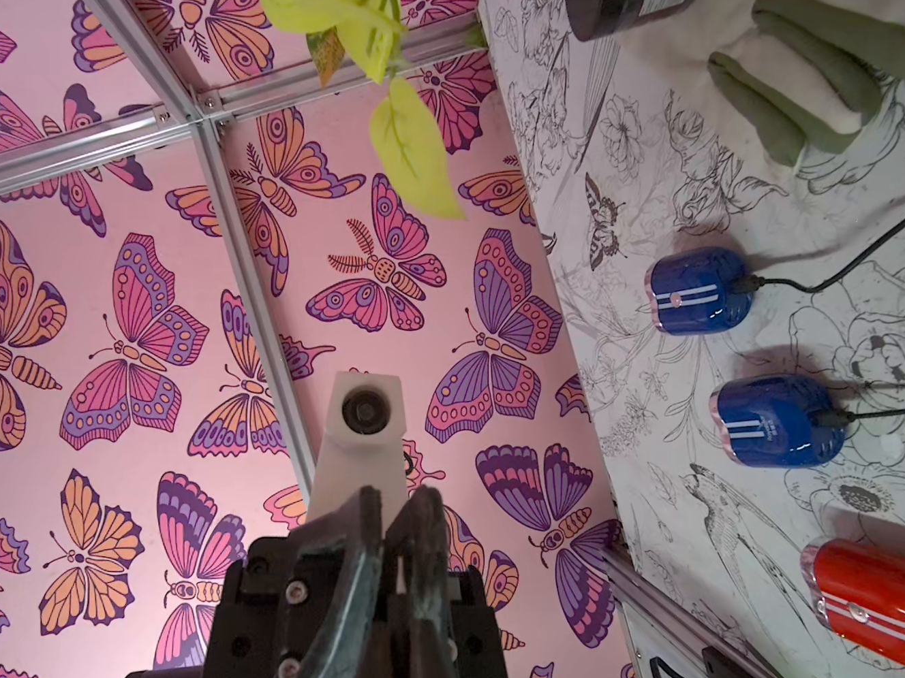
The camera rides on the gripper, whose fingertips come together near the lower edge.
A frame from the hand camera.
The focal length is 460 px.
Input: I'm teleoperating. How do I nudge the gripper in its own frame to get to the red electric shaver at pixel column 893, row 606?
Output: Go 25.4 centimeters to the right, 11.2 centimeters down and 10.5 centimeters forward.
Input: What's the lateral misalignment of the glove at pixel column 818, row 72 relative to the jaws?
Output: About 19.4 centimeters to the right.
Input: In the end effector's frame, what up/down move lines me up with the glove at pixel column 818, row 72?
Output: The up/down offset of the glove at pixel column 818, row 72 from the tool axis, in the gripper's own frame, is 11.5 centimeters up.
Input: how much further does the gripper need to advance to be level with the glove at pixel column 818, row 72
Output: Still 19.2 centimeters.
